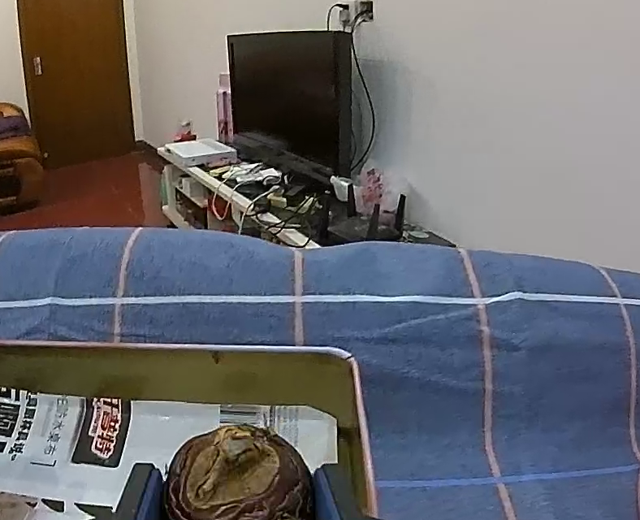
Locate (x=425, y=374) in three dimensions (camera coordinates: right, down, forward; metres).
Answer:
(0.050, 0.051, 0.223)

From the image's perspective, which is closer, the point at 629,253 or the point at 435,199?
the point at 629,253

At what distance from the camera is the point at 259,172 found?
174.6 cm

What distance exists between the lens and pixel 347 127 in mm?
1463

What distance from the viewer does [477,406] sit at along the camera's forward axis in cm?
22.0

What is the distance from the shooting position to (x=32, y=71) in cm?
340.1

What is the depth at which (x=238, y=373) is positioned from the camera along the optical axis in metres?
0.203

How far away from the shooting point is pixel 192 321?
22.9 cm

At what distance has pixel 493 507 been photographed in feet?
0.598

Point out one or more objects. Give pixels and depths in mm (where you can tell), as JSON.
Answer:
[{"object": "tin tray", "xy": [352, 415]}, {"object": "blue checked cloth", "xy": [511, 360], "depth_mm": 225}]

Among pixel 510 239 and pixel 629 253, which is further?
pixel 510 239

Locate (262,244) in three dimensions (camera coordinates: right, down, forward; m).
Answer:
(-0.029, -0.008, 0.258)

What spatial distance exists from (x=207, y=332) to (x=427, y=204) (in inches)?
49.57

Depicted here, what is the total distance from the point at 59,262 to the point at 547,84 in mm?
1082

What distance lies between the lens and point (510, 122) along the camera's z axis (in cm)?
111.3

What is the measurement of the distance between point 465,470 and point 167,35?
11.474 feet

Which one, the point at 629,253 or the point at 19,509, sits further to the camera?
the point at 629,253

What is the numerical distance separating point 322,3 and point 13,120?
2476 mm
